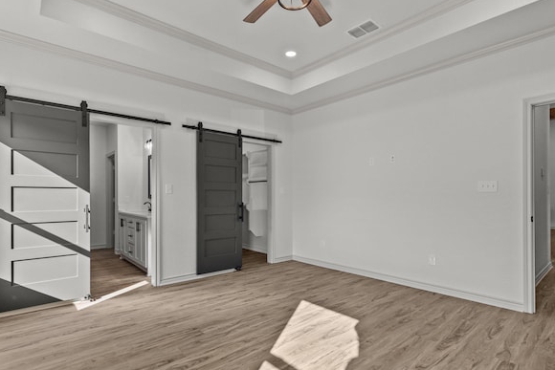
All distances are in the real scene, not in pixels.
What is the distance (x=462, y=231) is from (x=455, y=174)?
2.22ft

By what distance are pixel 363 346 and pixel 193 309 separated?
69.8 inches

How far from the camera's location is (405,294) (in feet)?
12.6

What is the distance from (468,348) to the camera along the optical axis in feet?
8.24

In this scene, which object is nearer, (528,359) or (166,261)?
(528,359)

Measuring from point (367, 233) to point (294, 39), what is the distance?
285cm

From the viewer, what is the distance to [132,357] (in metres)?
2.36

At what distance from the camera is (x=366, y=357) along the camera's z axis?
2.38 metres

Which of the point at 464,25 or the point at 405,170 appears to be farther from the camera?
the point at 405,170

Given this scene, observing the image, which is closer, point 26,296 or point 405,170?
point 26,296

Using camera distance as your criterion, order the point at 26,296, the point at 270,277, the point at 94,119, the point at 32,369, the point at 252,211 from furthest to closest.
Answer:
1. the point at 252,211
2. the point at 270,277
3. the point at 94,119
4. the point at 26,296
5. the point at 32,369

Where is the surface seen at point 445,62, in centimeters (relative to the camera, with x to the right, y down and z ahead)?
(202, -147, 386)

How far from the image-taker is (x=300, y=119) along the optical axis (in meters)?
5.77

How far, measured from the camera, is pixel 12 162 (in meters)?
3.17

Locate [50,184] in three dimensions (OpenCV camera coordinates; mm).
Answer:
(-2439, -10, 3375)

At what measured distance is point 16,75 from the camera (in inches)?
127

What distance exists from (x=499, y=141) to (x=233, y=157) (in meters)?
3.46

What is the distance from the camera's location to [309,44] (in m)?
3.99

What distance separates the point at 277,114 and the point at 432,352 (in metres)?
4.28

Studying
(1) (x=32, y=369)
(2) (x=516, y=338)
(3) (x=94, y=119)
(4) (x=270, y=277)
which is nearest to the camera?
(1) (x=32, y=369)

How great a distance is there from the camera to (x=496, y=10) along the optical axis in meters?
2.92

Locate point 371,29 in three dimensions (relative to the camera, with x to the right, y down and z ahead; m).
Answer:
(1.07, -1.77, 3.64)

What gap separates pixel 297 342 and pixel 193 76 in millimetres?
3472
